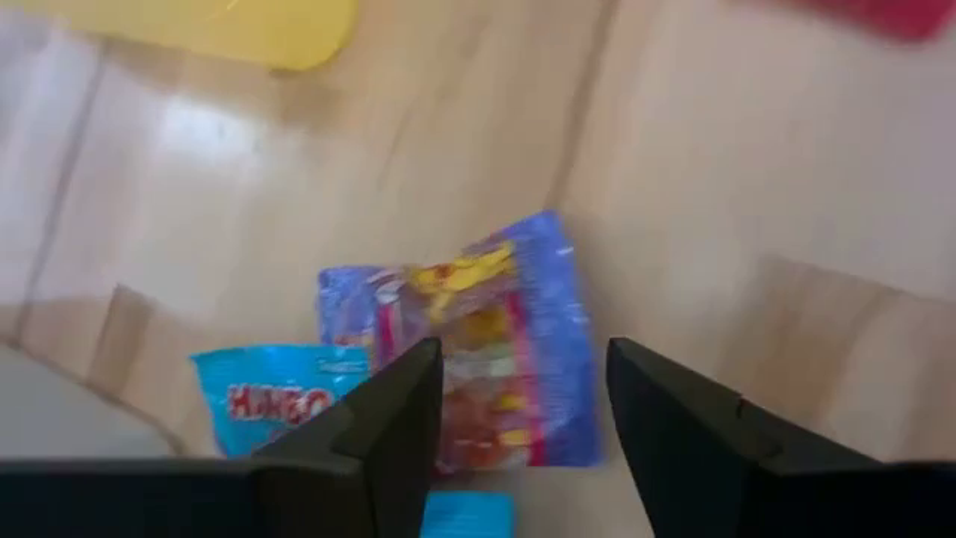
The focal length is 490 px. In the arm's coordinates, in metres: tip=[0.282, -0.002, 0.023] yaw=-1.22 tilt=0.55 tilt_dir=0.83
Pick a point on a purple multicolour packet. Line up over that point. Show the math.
Purple multicolour packet: at (478, 336)
Where the gripper would land: (543, 355)
Gap right in the image ≈ -0.019 m
Gap up in the image ≈ 0.005 m
Image right, in the arm's axes = (cos(yaw), sin(yaw)) = (cos(-1.22), sin(-1.22)) = (0.344, -0.939)
Image up, in the arm's axes = (-sin(yaw), cos(yaw)) = (0.939, 0.344)
Move = gap right * image right + gap up * image up = -0.019 * (0.344, -0.939) + 0.005 * (0.939, 0.344) = (-0.002, 0.020) m
Target = tip + move = (0.282, -0.002) + (-0.002, 0.020) = (0.280, 0.018) m
Distance to move = sqrt((-0.002)^2 + 0.020^2) = 0.02010 m
Already lined up (within 0.02 m)? 0.02010 >= 0.02, so no
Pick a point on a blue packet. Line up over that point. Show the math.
Blue packet: at (269, 404)
Where the gripper would land: (543, 355)
Gap right in the image ≈ -0.085 m
Gap up in the image ≈ -0.016 m
Image right, in the arm's axes = (cos(yaw), sin(yaw)) = (cos(-1.22), sin(-1.22)) = (0.344, -0.939)
Image up, in the arm's axes = (-sin(yaw), cos(yaw)) = (0.939, 0.344)
Move = gap right * image right + gap up * image up = -0.085 * (0.344, -0.939) + (-0.016) * (0.939, 0.344) = (-0.044, 0.074) m
Target = tip + move = (0.282, -0.002) + (-0.044, 0.074) = (0.238, 0.072) m
Distance to move = sqrt((-0.044)^2 + 0.074^2) = 0.086 m
Already lined up (within 0.02 m)? 0.086 >= 0.02, so no
